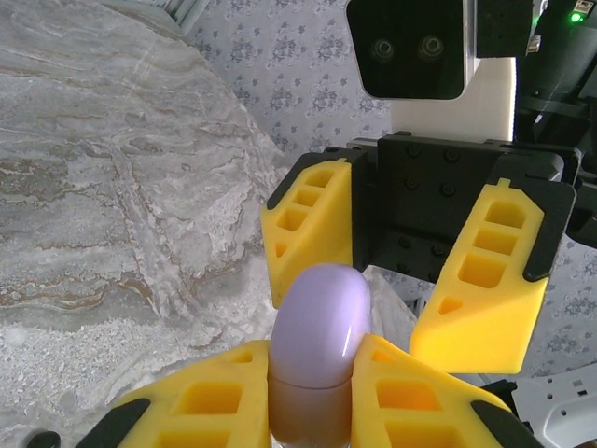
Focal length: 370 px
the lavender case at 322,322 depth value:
79mm
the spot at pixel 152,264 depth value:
341mm
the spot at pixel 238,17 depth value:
668mm
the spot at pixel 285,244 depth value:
129mm
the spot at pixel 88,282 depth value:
290mm
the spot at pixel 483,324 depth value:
96mm
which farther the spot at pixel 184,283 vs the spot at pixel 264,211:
The spot at pixel 184,283
